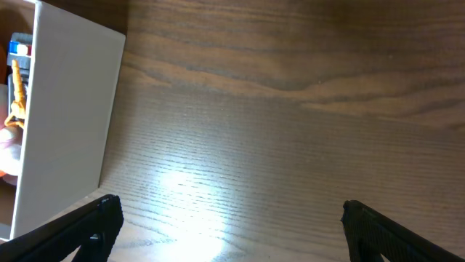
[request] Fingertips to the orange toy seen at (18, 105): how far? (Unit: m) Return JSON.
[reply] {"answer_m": 0.224}
